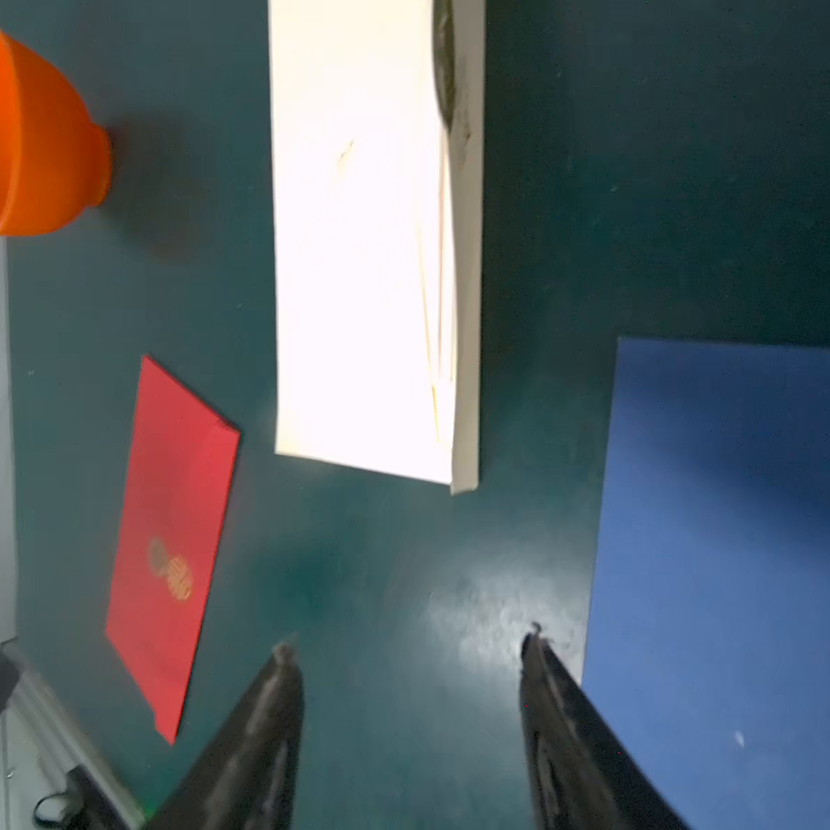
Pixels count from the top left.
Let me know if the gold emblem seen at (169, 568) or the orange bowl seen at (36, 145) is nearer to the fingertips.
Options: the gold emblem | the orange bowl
the gold emblem
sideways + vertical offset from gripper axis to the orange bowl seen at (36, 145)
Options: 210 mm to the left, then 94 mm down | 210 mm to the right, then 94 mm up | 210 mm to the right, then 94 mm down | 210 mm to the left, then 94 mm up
210 mm to the left, then 94 mm up
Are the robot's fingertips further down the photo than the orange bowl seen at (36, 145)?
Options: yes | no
yes
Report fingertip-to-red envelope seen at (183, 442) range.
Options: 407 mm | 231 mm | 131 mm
231 mm
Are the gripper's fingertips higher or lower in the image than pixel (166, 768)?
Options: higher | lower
higher
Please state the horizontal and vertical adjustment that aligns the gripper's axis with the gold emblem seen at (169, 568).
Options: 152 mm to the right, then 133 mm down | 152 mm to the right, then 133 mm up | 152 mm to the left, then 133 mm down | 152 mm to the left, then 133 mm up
152 mm to the left, then 133 mm down
